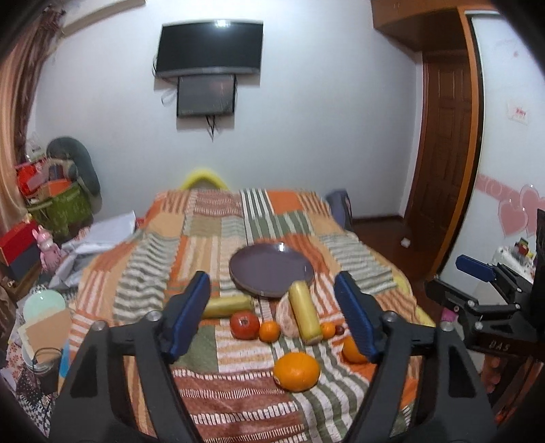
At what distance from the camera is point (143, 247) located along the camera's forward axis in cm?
44.9

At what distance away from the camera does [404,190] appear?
203.4cm

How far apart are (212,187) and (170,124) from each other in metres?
0.567

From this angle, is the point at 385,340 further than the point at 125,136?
No

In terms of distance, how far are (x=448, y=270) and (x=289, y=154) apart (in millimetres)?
1450

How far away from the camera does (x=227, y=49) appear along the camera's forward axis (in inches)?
40.71

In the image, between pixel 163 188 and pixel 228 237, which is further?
pixel 163 188

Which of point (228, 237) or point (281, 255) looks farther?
point (228, 237)

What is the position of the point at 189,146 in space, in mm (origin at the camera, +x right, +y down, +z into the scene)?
(-590, -518, 1337)

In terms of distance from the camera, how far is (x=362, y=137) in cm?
164.2

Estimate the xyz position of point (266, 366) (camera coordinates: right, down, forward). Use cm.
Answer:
(-0.9, 21.4, 25.2)

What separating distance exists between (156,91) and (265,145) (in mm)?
922

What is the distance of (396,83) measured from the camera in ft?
4.813

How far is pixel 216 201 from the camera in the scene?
0.754 m

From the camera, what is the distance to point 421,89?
146.6 centimetres

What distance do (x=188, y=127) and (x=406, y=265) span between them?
6.472ft

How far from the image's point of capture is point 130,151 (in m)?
1.211

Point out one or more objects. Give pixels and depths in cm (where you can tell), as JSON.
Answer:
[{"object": "red tomato", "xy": [244, 325], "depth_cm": 29.5}, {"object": "bed cover", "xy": [211, 239], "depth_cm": 58.0}, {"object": "wooden door", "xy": [446, 143]}, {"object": "pale round fruit", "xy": [286, 319], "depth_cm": 32.8}, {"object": "purple plate", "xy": [271, 273], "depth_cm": 46.4}, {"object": "TV", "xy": [211, 44], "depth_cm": 98.9}]
